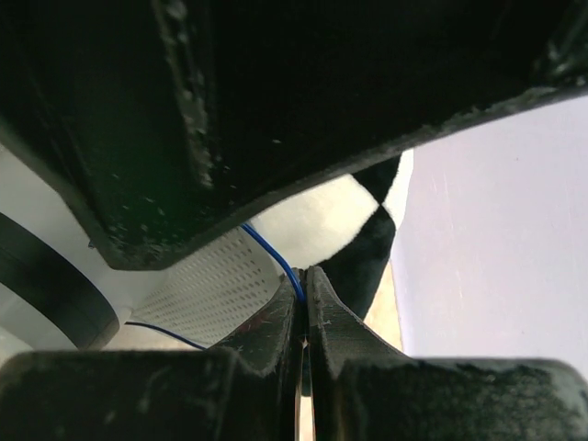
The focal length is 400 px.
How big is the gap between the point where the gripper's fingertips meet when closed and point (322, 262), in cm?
10.1

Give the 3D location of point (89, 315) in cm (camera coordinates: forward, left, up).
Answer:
(14.4, 7.2, -3.4)

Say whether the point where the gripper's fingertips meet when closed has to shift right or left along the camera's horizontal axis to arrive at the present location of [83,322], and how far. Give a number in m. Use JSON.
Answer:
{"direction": "left", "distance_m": 0.078}

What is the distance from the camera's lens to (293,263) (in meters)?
0.25

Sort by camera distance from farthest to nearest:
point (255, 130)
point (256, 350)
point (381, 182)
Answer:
point (381, 182)
point (256, 350)
point (255, 130)

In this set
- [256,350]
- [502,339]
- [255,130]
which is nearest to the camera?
[255,130]

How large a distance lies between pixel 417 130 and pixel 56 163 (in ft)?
0.17

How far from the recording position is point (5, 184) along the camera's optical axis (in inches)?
5.56

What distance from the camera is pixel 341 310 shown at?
3.98 inches

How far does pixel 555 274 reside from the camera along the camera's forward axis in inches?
19.41

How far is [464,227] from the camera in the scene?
56.3cm

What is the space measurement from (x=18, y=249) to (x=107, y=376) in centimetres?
12.1

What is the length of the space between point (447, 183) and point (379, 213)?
1.232ft

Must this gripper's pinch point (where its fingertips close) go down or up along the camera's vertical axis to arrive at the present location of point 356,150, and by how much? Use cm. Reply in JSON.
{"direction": "up", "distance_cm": 3.1}

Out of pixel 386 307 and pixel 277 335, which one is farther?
pixel 386 307

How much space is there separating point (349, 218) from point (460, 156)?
39.5cm

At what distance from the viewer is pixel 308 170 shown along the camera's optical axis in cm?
6.1

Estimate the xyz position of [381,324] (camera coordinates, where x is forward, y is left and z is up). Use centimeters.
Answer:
(56.0, -12.6, -14.9)

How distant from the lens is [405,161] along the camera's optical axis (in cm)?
25.9

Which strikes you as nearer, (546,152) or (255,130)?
(255,130)

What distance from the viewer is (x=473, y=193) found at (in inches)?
21.65

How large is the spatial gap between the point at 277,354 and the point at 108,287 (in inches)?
4.08

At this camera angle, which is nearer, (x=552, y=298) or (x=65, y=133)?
(x=65, y=133)

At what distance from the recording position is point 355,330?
0.289ft

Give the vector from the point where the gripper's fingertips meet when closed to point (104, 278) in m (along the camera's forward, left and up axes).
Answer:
(0.003, 0.076, 0.000)

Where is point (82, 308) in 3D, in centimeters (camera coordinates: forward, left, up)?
(14.2, 7.4, -3.1)

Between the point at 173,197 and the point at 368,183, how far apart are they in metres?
0.17
